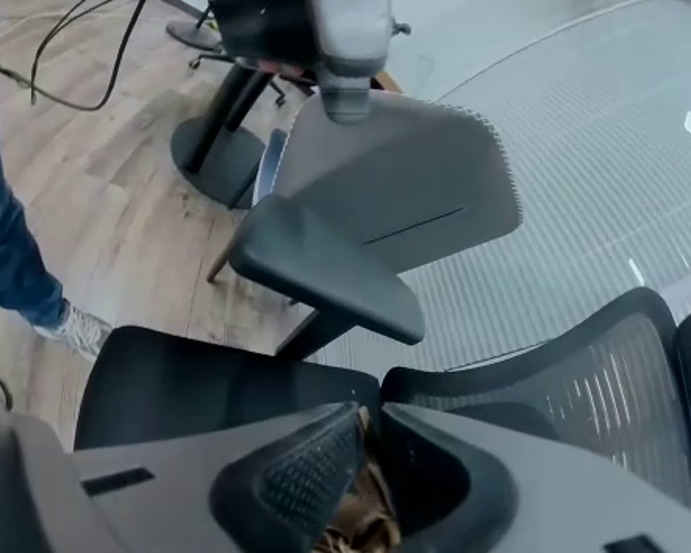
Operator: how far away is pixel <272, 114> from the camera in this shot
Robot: 159 cm.
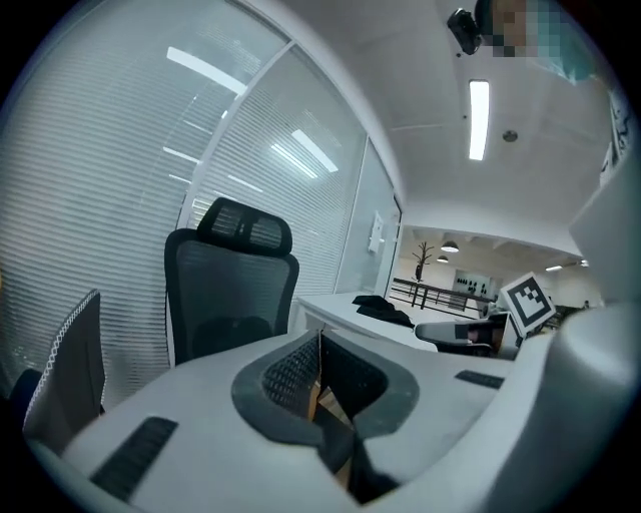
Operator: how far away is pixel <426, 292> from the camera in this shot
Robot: 245 cm.
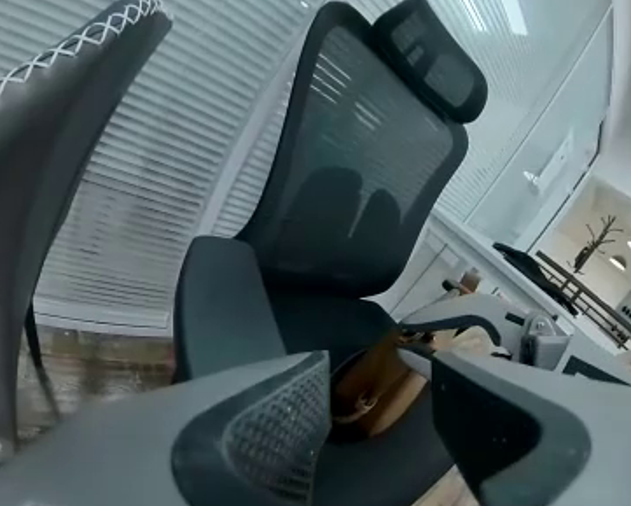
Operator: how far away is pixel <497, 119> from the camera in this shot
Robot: 80 cm.
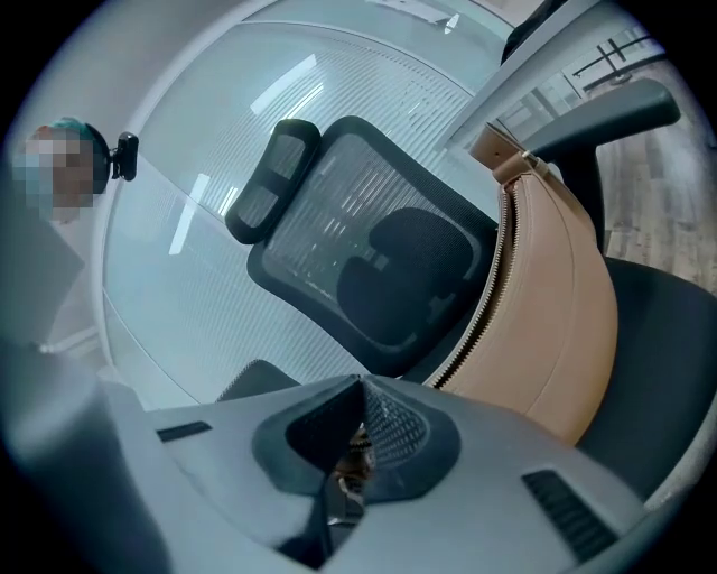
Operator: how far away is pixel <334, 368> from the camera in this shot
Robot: 66 cm.
